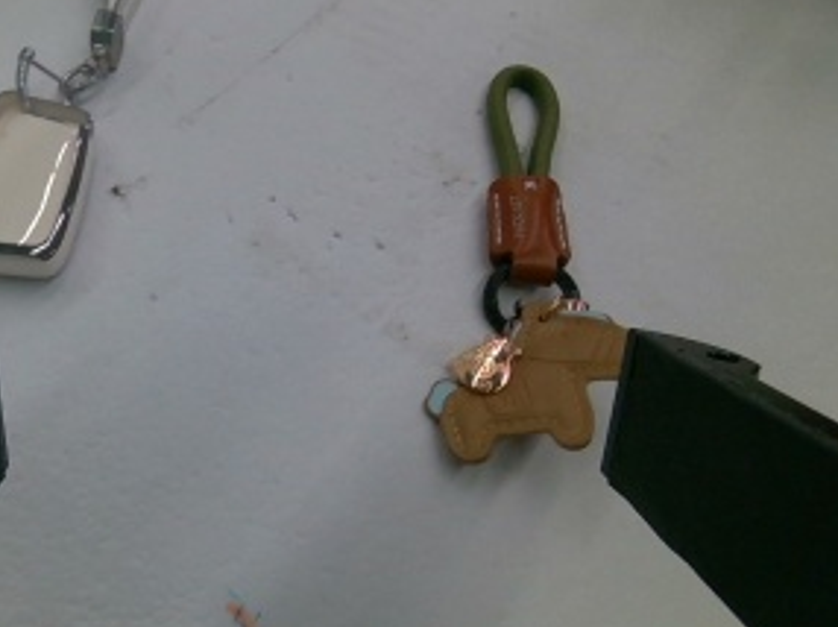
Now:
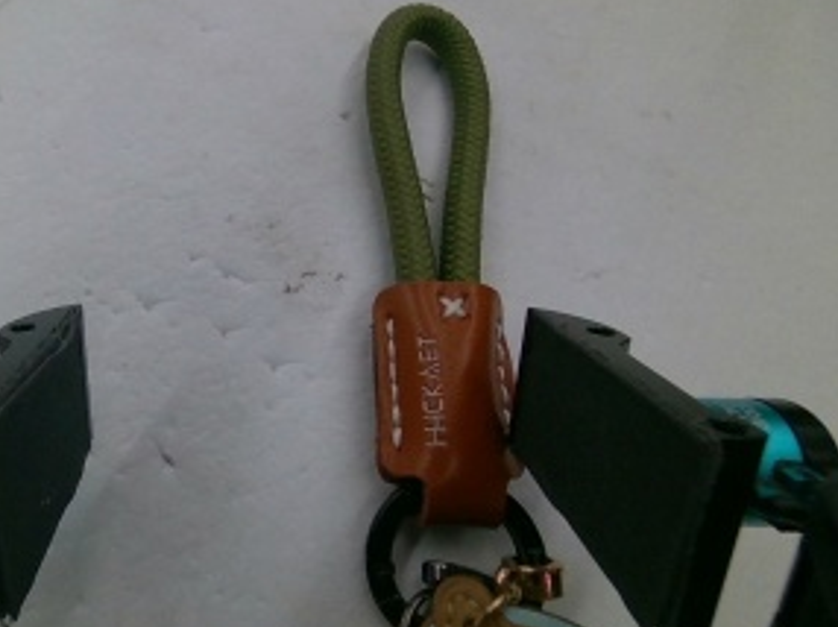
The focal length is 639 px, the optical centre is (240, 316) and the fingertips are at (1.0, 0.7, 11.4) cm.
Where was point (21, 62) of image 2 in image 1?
[301, 65]
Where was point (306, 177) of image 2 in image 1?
[457, 136]
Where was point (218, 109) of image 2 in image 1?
[408, 100]
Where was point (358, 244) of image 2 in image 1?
[482, 170]
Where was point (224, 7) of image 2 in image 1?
[412, 54]
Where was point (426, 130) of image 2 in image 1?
[522, 125]
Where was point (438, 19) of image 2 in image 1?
[529, 73]
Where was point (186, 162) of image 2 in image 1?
[391, 121]
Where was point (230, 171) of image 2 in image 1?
[414, 128]
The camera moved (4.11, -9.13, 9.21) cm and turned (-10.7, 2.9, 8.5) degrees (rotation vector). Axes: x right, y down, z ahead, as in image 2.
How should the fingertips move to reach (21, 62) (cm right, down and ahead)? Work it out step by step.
Same point in image 1: (301, 65)
Lens distortion: small
Corrected for the turn = (301, 65) rotated by (10.7, -2.9, -8.5) degrees = (222, -89)
Shift in x = 222 - 21 = 201 px
Pixels from centre = 222 - 240 = -18 px
Depth = (focal length · move right - pixels from centre · move ahead) / shift = (639 · 4.11 - (-18) · 9.21) / 201 = (2626.29 - (-165.78)) / 201 = 2792.07 / 201 = 13.9 cm
Right of the camera = (x - centre x) · depth / focal length = (21 - 240) · 13.9 / 639 = -4.8 cm
Down from the camera = (y - centre y) · depth / focal length = (62 - 316) · 13.9 / 639 = -5.5 cm
Offset = (right, down, depth) - fingertips = (-4.8, -5.5, 13.9) - (1.0, 0.7, 11.4) = (-5.8, -6.2, 2.5) cm
Would closing now pinch that exact spot? no
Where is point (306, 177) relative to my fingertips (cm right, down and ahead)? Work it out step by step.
Same point in image 1: (457, 136)
Lens distortion: small
Corrected for the turn = (457, 136) rotated by (10.7, -2.9, -8.5) degrees = (397, -28)
Shift in y = -28 - 177 = -205 px
Pixels from centre = -28 - 316 = -344 px
Depth = (focal length · move down - pixels from centre · move ahead) / shift = (639 · (-9.13) - (-344) · 9.21) / (-205) = (-5834.07 - (-3168.24)) / (-205) = -2665.83 / (-205) = 13.0 cm
Right of the camera = (x - centre x) · depth / focal length = (306 - 240) · 13.0 / 639 = 1.3 cm
Down from the camera = (y - centre y) · depth / focal length = (177 - 316) · 13.0 / 639 = -2.8 cm
Offset = (right, down, depth) - fingertips = (1.3, -2.8, 13.0) - (1.0, 0.7, 11.4) = (0.3, -3.5, 1.6) cm
Would closing now pinch that exact spot? no
